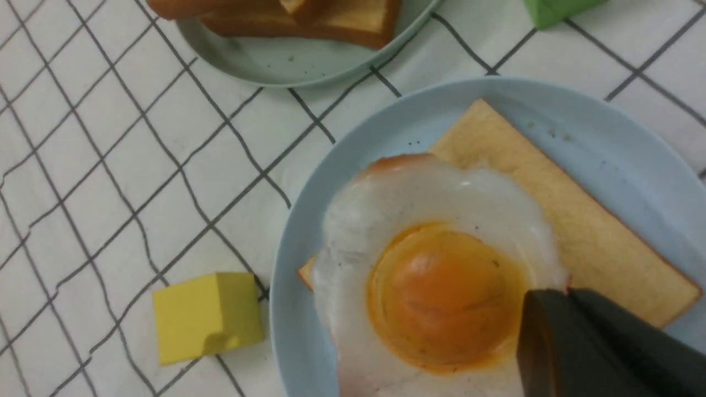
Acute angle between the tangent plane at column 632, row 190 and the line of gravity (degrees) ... 61°
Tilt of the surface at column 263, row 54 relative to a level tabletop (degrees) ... 1°
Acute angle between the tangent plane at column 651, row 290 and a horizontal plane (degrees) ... 2°
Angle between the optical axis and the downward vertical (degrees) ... 24°
